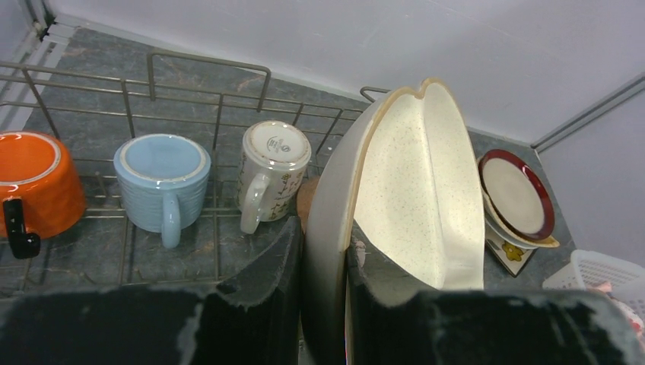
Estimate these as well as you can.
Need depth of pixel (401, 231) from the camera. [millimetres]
170 mm
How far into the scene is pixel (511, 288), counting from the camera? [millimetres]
645 mm
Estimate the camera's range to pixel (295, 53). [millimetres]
664 mm
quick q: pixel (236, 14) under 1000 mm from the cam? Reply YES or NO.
YES
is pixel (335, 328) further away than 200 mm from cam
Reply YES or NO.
NO
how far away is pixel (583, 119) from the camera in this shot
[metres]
0.841 m
